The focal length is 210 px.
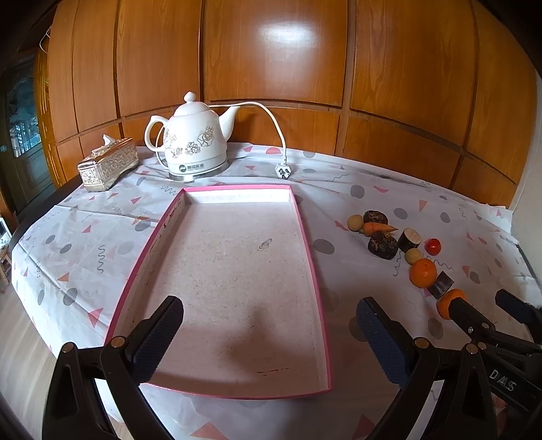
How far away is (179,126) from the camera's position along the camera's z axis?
14.00 inches

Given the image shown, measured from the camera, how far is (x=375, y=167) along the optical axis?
0.47 m

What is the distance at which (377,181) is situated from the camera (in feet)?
1.45

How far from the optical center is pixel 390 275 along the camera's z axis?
0.23 meters

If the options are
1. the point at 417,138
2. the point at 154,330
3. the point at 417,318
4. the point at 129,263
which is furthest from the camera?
the point at 417,138

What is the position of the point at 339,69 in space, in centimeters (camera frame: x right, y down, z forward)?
(16.4, -39.0, 35.3)

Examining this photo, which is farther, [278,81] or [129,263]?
[278,81]

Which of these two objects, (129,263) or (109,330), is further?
(129,263)

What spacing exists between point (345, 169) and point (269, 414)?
1.667 ft

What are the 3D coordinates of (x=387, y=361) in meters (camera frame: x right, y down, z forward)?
(0.049, 0.053, 0.065)

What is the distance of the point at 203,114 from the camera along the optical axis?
1.200 ft

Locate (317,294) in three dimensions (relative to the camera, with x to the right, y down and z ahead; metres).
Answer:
(0.042, 0.051, 0.173)

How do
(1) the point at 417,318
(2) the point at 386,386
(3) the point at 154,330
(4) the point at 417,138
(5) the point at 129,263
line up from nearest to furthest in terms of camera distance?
(3) the point at 154,330 → (2) the point at 386,386 → (1) the point at 417,318 → (5) the point at 129,263 → (4) the point at 417,138

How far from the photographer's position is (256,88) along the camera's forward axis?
0.43 m

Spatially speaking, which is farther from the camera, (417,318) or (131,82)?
(131,82)

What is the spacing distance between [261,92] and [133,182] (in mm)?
391

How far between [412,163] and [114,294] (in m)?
0.69

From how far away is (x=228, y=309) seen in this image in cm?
19.1

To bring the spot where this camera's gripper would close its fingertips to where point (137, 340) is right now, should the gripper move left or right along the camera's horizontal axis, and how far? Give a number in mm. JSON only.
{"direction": "left", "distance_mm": 52}

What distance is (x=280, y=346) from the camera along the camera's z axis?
0.16 metres

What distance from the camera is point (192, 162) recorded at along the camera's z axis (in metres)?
0.40

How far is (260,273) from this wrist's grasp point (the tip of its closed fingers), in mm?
98

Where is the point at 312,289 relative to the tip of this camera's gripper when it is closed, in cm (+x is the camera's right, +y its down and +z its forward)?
(4.1, 1.7, 6.0)

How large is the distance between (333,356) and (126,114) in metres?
0.85

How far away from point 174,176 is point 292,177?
266 millimetres

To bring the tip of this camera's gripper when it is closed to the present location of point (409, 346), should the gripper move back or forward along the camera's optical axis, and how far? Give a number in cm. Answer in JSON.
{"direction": "back", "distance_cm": 7.2}

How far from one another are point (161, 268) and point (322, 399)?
22.1cm
